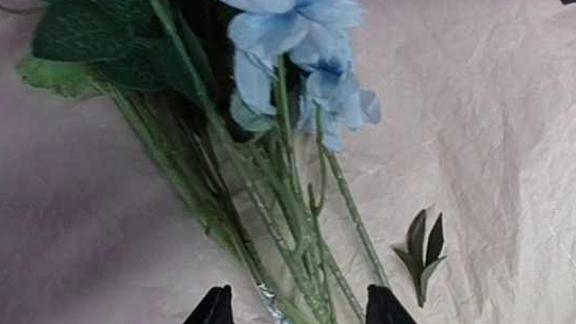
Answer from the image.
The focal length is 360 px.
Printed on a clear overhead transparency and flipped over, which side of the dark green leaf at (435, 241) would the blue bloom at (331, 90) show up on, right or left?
right
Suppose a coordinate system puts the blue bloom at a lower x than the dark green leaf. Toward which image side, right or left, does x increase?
right
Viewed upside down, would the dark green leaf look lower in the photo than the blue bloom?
no
